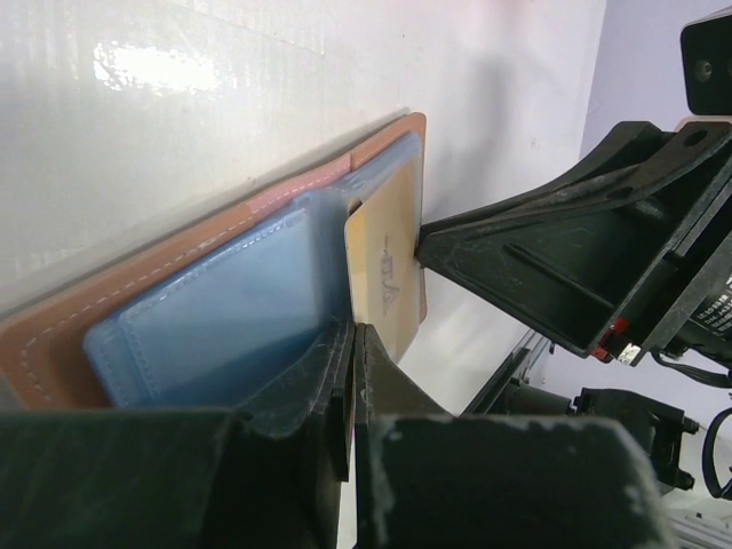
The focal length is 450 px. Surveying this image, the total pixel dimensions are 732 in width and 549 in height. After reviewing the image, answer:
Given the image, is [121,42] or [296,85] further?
[296,85]

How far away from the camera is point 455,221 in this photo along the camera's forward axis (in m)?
0.20

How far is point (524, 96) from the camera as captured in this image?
12.47 inches

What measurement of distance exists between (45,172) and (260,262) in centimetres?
4.7

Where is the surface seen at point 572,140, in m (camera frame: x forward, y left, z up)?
(0.520, -0.236, 0.162)

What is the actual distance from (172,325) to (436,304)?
0.18 metres

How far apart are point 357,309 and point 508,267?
7.9 cm

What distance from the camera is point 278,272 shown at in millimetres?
117

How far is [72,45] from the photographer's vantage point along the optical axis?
2.96 inches

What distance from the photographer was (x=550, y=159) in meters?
0.43

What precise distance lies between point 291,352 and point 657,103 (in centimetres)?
63.9

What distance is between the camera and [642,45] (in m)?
0.56

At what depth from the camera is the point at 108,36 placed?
0.08 m

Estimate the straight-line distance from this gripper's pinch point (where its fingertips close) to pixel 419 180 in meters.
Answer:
0.07

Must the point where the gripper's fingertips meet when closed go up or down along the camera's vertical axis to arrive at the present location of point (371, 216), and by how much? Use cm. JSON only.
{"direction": "up", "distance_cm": 3.6}

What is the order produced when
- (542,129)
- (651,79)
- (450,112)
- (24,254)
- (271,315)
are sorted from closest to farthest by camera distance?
(24,254) < (271,315) < (450,112) < (542,129) < (651,79)

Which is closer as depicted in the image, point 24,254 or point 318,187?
point 24,254

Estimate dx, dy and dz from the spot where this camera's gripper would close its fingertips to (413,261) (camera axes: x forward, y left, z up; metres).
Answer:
(0.047, -0.023, 0.024)

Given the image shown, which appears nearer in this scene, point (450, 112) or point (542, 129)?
point (450, 112)

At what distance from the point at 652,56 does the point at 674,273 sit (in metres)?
0.53

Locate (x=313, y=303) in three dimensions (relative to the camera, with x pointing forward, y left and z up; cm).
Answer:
(13.2, 1.7, -0.7)

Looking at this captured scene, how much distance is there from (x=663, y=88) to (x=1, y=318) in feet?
2.30

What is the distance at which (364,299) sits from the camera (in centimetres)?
14.9

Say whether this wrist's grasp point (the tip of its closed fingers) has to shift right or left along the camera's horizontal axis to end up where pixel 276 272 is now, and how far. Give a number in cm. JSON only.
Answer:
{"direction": "left", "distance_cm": 2.0}

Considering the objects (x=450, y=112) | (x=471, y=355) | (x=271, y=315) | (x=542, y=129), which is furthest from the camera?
(x=542, y=129)

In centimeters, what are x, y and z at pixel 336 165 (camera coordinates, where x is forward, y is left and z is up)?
(13.7, 1.0, 3.5)

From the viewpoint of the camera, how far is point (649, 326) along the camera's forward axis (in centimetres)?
18.5
